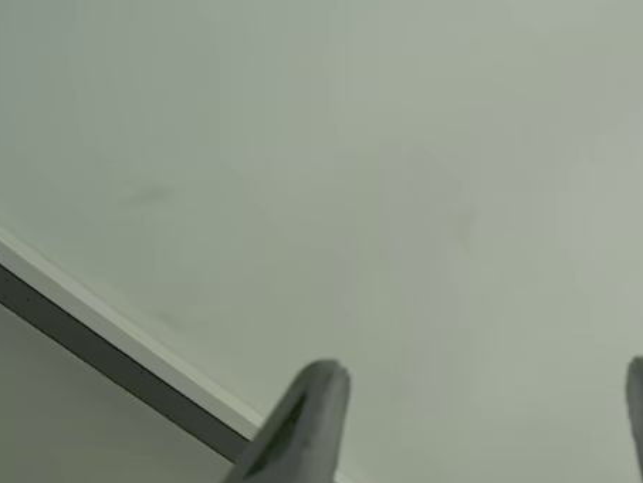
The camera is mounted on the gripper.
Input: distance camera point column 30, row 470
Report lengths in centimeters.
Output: About 61.9 cm from the camera.
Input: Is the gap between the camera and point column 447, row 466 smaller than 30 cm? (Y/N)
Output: N
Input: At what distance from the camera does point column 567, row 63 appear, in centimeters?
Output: Approximately 50.7 cm.
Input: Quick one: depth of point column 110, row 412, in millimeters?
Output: Close to 706 mm.
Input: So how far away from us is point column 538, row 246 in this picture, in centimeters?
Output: Maybe 57.0 cm.
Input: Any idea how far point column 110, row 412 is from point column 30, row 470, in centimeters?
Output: That's roughly 9.9 cm.
